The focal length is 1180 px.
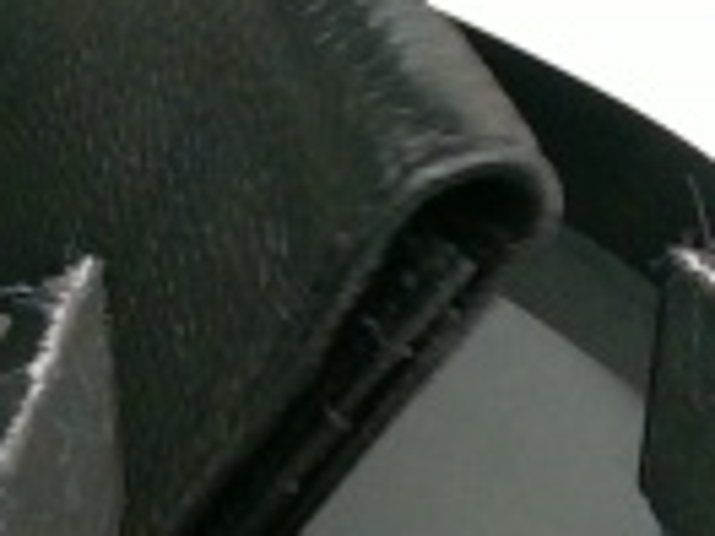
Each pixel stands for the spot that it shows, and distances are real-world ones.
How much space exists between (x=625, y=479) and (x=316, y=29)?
0.099 metres

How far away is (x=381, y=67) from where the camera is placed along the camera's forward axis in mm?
102

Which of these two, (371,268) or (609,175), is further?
(609,175)

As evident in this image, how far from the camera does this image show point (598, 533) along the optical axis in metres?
0.173

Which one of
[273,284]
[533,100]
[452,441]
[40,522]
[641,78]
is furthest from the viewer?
[641,78]

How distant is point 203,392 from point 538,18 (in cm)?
18.0

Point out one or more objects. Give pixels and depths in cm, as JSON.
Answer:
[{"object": "wallet", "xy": [203, 170], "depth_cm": 12.3}]

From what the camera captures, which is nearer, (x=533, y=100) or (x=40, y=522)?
(x=40, y=522)

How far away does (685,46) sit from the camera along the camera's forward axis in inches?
10.64

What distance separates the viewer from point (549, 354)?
0.645 feet

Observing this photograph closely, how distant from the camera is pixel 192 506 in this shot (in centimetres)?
11.6

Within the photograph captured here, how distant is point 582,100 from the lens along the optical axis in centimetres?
19.9

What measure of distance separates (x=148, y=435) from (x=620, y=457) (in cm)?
8.9

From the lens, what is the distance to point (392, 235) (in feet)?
0.331

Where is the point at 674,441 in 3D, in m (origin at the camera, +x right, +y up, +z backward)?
(0.030, -0.017, -0.114)

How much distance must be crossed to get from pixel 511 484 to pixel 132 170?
7.8 cm

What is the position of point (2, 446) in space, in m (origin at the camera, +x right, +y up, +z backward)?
(-0.024, -0.012, -0.078)

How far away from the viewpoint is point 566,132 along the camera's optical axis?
0.204m
